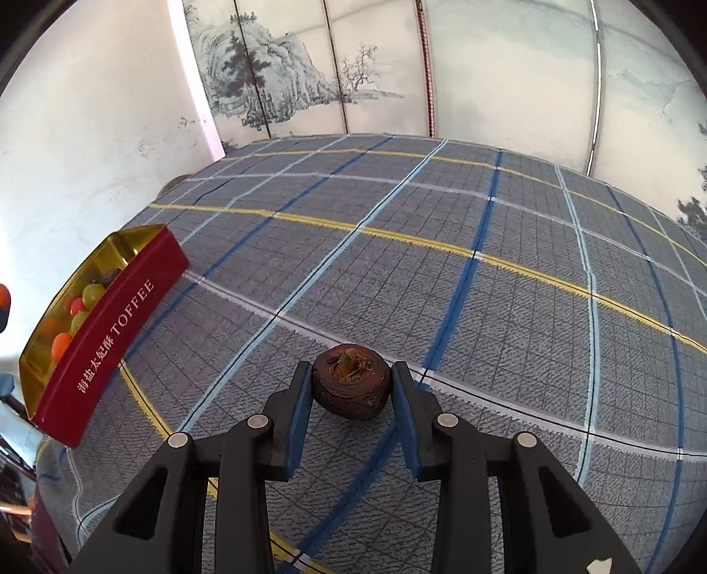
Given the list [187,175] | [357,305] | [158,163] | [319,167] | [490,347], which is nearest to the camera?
[490,347]

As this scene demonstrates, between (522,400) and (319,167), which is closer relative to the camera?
(522,400)

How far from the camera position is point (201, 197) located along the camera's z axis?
38.7 centimetres

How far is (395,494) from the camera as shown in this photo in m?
0.096

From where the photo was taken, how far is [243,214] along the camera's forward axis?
301 mm

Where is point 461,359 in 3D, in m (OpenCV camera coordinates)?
(0.060, 0.032, 0.139)

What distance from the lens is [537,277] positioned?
0.555ft

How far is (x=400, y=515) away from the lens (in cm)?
8.9

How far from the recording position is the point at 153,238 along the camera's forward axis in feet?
0.648

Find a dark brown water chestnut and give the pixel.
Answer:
(352, 382)

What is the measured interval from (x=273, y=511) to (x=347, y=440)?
52 millimetres

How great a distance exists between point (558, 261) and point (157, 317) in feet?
1.149

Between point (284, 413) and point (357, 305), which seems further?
point (357, 305)

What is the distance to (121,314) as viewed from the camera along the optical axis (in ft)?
0.556

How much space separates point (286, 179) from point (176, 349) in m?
0.283

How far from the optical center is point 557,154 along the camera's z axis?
1.682ft

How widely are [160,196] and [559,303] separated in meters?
0.716

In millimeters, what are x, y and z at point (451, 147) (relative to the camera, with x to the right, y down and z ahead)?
(168, -260, 387)
